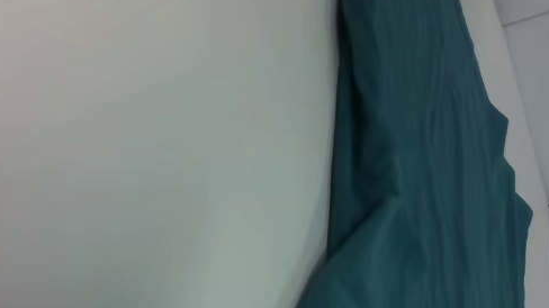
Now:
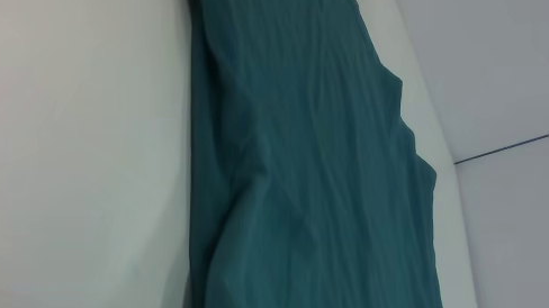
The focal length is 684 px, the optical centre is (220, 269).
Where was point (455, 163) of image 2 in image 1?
out of view
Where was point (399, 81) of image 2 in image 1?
[506, 120]
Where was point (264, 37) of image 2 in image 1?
[395, 73]
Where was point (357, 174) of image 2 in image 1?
[461, 205]
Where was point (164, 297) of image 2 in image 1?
[308, 291]
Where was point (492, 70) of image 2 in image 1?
out of view
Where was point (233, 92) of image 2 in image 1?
[373, 122]
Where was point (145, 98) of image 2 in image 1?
[305, 122]
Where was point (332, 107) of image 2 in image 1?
[445, 140]
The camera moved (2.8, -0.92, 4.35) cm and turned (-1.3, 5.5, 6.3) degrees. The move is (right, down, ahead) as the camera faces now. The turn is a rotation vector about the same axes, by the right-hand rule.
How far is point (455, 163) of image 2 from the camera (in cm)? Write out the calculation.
In image 1: out of view, so can't triangulate
Depth ≈ 123.0 cm
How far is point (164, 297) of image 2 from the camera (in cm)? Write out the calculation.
In image 1: (308, 291)
Lens distortion: small
Corrected for the turn = (308, 291) rotated by (1.3, -5.5, -6.3) degrees = (243, 269)
Shift in x = 243 − 164 = 79 px
Pixels from centre = 243 − 220 = 23 px
Depth = (focal length × move right − pixels from centre × move ahead) ÷ shift = (684 × 2.8 − 23 × 4.35) ÷ 79 = (1915.2 − 100.05) ÷ 79 = 1815.15 ÷ 79 = 23.0 cm
